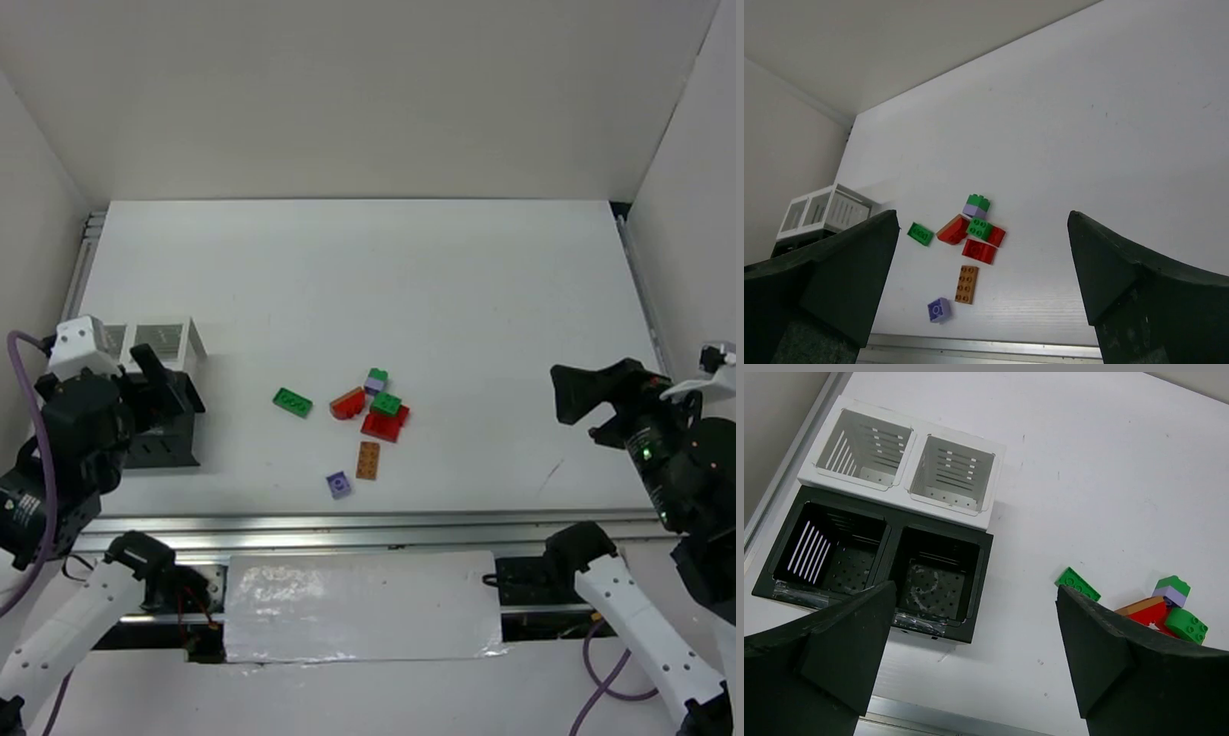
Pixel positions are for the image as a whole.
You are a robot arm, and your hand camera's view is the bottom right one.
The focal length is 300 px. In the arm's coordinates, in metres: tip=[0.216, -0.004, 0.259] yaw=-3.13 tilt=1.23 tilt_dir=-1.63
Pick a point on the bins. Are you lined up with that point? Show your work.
Bins: at (899, 516)
Spot straight below the gripper: (951, 620)
Offset right in the image ≈ -0.054 m
Offset up in the image ≈ 0.095 m
Image right, in the arm's axes = (cos(yaw), sin(yaw)) = (cos(-3.13), sin(-3.13)) = (-1.000, -0.012)
Image up, in the arm's axes = (-sin(yaw), cos(yaw)) = (0.012, -1.000)
Move = offset right × image right + offset up × image up = -0.054 × (-1.000, -0.012) + 0.095 × (0.012, -1.000) = (0.055, -0.094) m
New position = tip + move = (0.216, -0.004) + (0.055, -0.094) = (0.271, -0.098) m
Length of the move = √(0.055² + (-0.094)²) = 0.109 m
Lined up (within 0.02 m)? 0.109 ≥ 0.02, so no
